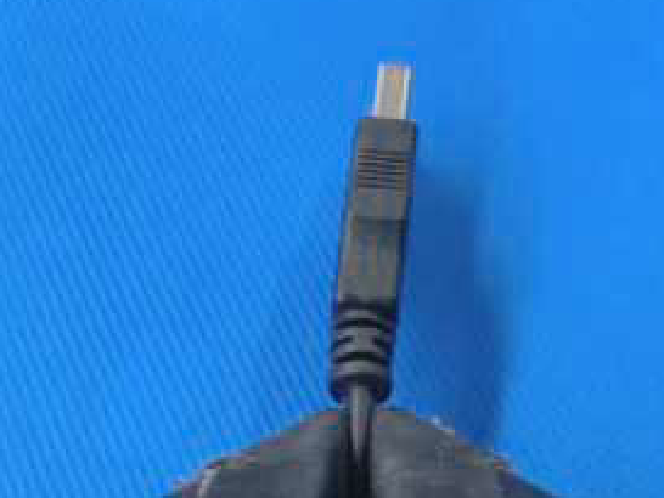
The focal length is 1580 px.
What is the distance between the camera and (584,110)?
8.38 inches

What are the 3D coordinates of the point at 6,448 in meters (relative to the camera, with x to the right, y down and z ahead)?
(-0.038, 0.023, 0.184)

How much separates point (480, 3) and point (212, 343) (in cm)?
6.6

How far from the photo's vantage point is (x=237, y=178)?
0.207 metres

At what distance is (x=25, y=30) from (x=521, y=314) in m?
0.081

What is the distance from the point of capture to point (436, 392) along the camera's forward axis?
18.8 cm

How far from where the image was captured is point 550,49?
8.63 inches

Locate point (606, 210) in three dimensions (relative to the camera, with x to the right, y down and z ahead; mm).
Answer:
(35, -5, 203)

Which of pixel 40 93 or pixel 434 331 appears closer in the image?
pixel 434 331

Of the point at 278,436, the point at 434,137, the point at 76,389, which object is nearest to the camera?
the point at 278,436

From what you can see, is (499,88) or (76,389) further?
(499,88)

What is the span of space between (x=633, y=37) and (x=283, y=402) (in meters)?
0.075

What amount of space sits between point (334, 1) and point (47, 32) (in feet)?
0.131

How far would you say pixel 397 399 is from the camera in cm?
18.7

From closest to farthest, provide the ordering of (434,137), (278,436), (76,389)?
(278,436) → (76,389) → (434,137)

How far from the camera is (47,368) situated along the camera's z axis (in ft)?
0.626

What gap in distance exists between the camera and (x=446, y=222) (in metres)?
0.202

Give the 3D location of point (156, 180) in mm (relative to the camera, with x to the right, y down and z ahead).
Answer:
(-23, -9, 207)

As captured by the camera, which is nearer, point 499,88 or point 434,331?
point 434,331

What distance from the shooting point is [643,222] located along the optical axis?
20.2cm

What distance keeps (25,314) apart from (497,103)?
0.225 feet

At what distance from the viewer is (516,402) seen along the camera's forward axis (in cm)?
18.7
